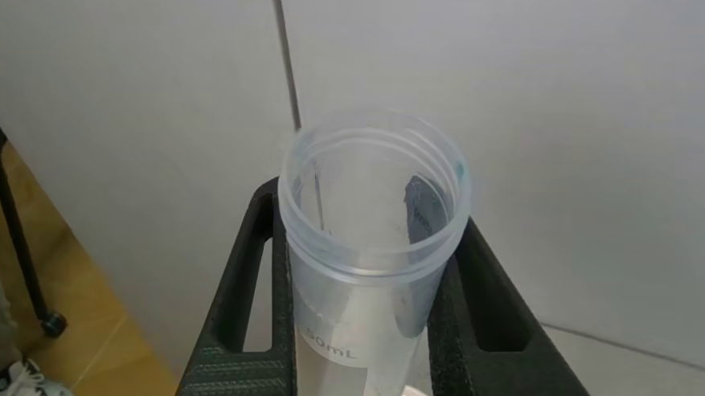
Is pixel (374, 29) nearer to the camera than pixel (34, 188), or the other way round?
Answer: Pixel (374, 29).
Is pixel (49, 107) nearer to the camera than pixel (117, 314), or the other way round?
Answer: Pixel (49, 107).
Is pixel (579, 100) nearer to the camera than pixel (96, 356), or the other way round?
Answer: Pixel (579, 100).
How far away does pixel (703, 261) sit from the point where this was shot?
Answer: 33.5 cm.
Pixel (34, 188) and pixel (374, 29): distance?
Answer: 180.0 cm.
